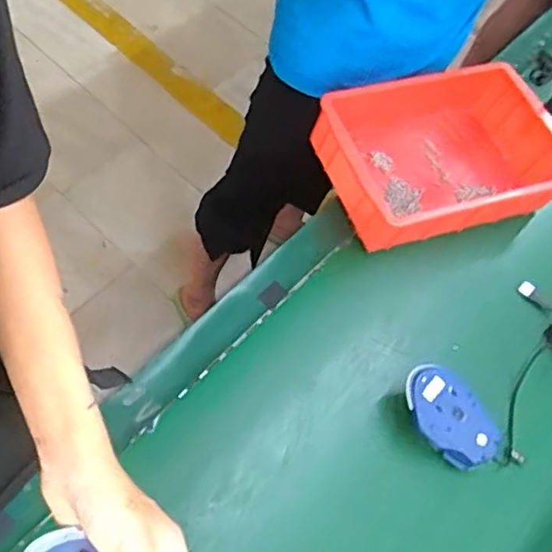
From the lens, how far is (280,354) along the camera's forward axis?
713 mm

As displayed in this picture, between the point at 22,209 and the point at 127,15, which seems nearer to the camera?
the point at 22,209

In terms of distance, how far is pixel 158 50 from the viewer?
6.108 ft

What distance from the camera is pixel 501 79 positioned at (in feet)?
2.90

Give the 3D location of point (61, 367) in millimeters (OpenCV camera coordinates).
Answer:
(-140, 59, 376)

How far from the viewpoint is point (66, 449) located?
36.6 centimetres

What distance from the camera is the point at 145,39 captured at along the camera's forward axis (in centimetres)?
187.7

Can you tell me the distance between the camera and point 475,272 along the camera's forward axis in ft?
2.73

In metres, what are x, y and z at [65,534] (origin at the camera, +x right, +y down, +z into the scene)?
(-0.140, 0.171, 0.380)

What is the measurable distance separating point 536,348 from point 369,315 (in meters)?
0.20

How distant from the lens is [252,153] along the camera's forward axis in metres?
1.02

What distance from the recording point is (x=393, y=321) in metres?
0.77

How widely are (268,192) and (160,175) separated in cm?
64.9

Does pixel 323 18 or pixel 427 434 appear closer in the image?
pixel 427 434

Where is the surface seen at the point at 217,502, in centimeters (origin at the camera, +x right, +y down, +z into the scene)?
(-6.4, 23.4, 62.2)

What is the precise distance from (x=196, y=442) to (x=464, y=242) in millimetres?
445

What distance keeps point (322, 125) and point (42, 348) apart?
0.53 m

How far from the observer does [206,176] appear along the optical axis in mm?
1712

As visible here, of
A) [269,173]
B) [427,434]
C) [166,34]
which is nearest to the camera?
[427,434]

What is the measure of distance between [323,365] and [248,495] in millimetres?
170

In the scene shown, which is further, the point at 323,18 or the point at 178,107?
the point at 178,107

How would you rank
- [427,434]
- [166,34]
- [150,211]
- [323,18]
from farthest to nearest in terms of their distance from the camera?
[166,34] > [150,211] > [323,18] > [427,434]

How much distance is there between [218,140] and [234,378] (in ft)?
3.88
